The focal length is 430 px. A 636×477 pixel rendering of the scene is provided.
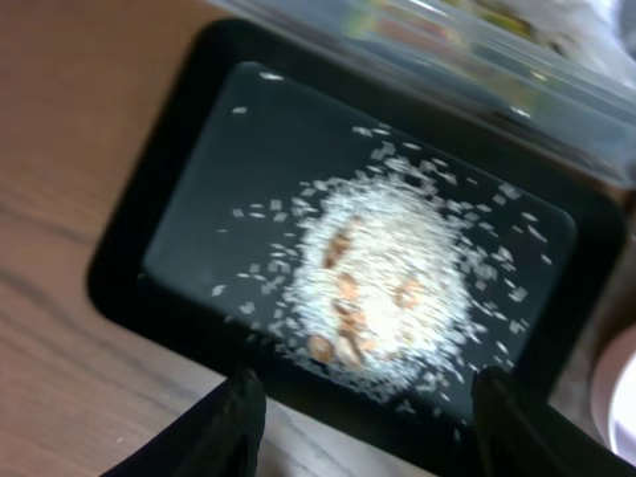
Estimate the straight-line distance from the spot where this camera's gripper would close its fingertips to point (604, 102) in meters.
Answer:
0.165

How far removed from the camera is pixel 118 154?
0.296 meters

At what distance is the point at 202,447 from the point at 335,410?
0.214 m

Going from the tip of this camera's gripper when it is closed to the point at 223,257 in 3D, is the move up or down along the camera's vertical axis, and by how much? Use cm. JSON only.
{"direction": "up", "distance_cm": 2.1}

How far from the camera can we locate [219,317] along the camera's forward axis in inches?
11.37

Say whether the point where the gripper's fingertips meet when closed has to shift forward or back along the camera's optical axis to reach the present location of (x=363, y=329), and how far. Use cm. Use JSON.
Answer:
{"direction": "forward", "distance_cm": 18.1}

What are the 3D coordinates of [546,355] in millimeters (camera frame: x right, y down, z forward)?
(139, 72, 249)

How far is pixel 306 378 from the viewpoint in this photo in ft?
0.916

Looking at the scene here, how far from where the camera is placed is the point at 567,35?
0.749 feet

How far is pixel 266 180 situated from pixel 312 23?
10.1 centimetres

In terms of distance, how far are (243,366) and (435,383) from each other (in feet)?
0.406

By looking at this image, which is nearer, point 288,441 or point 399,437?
point 399,437

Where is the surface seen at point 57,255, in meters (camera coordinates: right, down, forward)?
(-0.171, 0.011, 0.302)

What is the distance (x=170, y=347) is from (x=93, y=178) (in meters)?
0.127

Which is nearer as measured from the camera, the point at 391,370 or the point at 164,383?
the point at 391,370

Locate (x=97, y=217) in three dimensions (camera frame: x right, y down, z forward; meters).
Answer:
(-0.144, -0.014, 0.299)

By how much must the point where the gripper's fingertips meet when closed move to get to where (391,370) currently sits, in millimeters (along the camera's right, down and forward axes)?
(39, 52, 182)

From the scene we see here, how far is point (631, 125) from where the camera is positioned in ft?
0.616

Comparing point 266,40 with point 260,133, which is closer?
point 266,40

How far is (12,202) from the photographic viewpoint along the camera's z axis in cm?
30.5

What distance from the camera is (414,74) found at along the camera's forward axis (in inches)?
10.00

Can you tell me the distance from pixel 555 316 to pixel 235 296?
0.673ft

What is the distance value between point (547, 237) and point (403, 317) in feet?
0.352

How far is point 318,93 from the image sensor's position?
277mm

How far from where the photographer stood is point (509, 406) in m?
0.072
